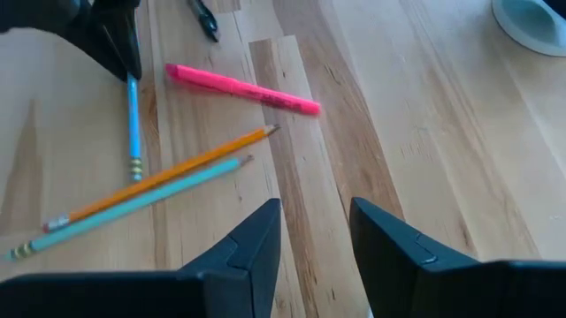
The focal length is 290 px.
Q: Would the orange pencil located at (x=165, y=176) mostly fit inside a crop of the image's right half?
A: No
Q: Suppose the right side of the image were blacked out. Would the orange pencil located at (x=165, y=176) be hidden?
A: No
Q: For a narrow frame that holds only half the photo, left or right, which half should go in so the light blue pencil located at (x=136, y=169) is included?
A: Left
